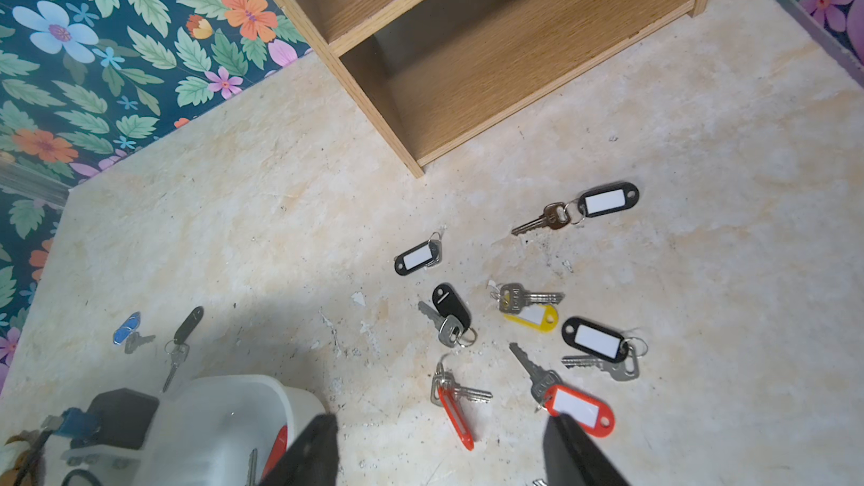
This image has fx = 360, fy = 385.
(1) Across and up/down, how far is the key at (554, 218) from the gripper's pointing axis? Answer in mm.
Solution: The sideways and vertical offset from the gripper's axis to the key at (554, 218) is 110 mm right and 48 mm down.
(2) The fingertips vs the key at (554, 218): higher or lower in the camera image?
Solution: The fingertips are lower in the camera image.
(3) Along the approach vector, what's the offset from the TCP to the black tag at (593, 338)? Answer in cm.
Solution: The approach-axis offset between the TCP and the black tag at (593, 338) is 15.0 cm.
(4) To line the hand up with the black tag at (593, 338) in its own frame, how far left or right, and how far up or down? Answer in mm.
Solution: In the tool frame, pointing the fingers straight at the black tag at (593, 338) calls for a shift of 123 mm right and 104 mm down.
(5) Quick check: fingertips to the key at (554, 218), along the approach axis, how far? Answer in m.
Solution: In the gripper's forward direction, the gap from the tips to the key at (554, 218) measures 0.232 m.
